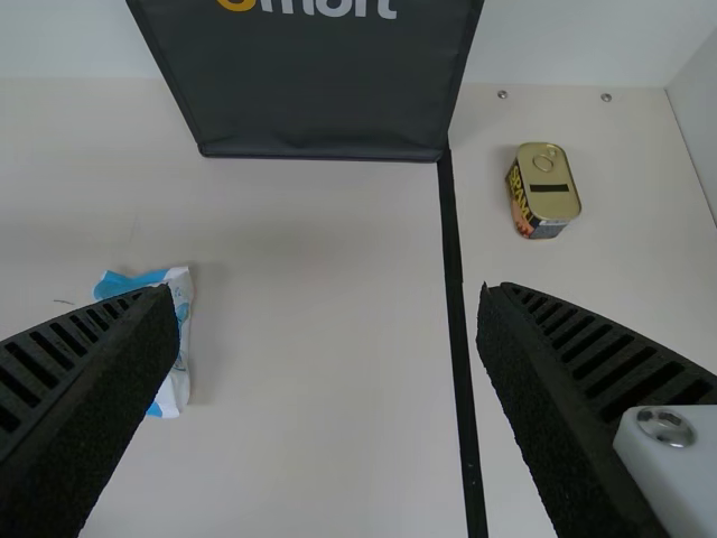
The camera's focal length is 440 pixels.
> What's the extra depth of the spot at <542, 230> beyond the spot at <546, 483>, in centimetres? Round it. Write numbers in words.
Thirty-nine centimetres.
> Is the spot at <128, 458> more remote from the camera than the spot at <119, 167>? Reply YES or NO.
NO.
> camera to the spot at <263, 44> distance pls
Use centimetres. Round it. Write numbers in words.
Thirty-nine centimetres.
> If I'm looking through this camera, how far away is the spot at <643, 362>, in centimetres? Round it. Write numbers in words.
Eight centimetres.
